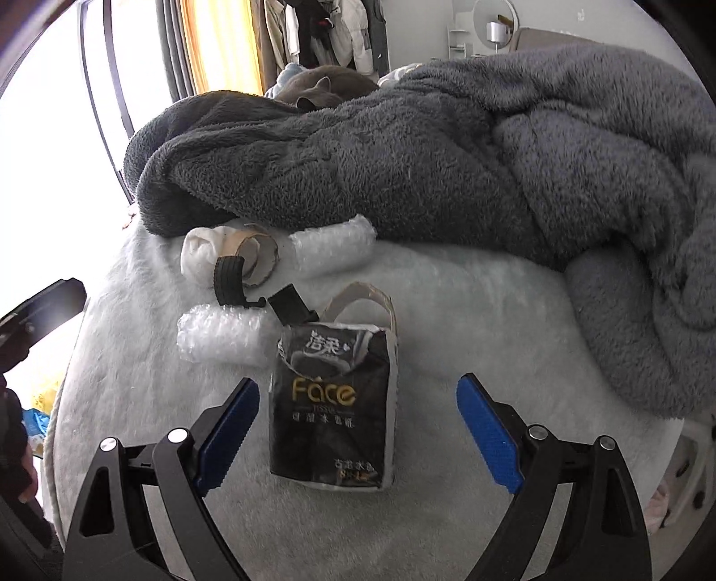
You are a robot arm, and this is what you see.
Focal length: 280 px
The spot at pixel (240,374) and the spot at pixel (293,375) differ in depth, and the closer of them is the spot at pixel (293,375).
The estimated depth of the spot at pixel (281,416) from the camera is 10.8 centimetres.
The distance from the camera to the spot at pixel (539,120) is 15.9 centimetres.
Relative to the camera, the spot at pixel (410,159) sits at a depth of 20.4 centimetres.
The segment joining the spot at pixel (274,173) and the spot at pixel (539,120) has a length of 24.5 centimetres.
